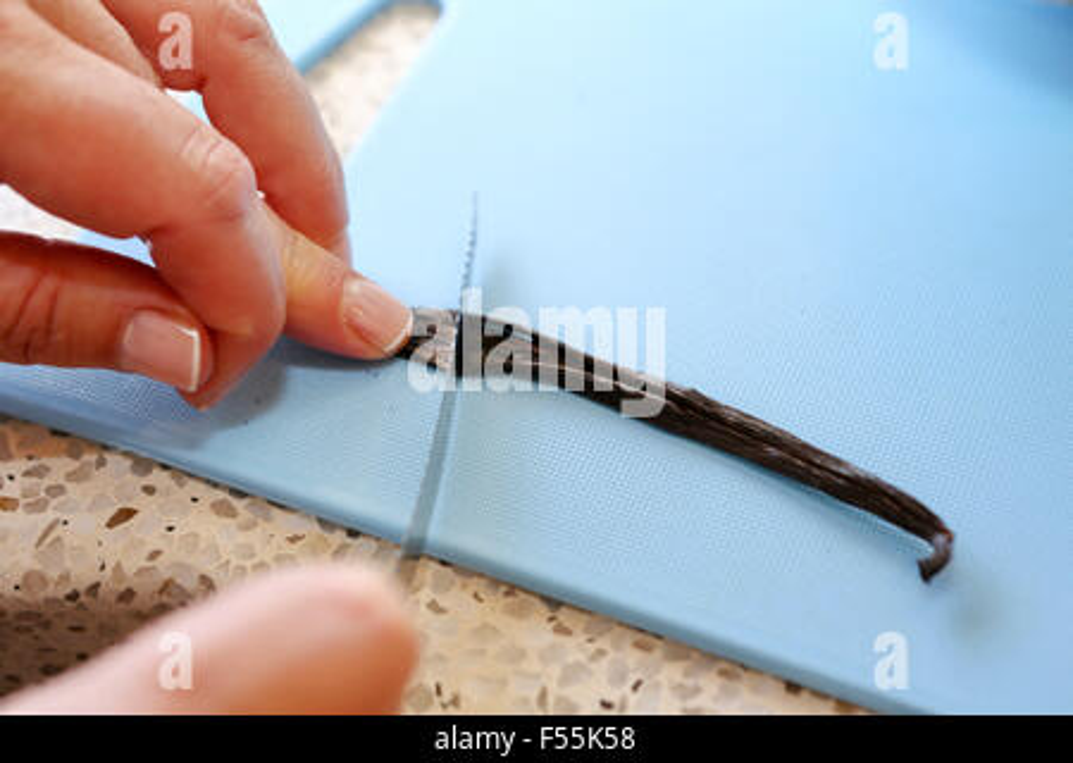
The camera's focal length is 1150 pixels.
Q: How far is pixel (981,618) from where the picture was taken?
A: Roughly 172 mm from the viewpoint.
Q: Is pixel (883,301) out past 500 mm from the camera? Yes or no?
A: no
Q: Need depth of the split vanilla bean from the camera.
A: The split vanilla bean sits about 188 mm away.
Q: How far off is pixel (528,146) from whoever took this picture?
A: Around 228 mm.
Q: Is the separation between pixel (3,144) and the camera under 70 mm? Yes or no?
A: no
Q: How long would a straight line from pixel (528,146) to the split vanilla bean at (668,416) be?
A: That's roughly 70 mm.
